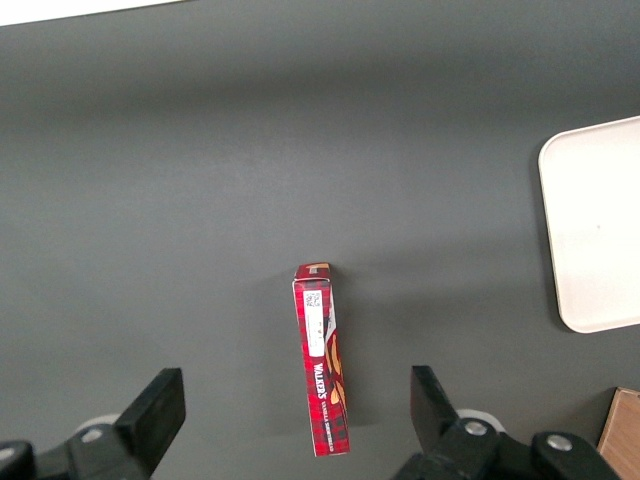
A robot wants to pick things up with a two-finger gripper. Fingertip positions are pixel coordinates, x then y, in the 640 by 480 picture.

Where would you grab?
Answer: [[297, 364], [346, 360]]

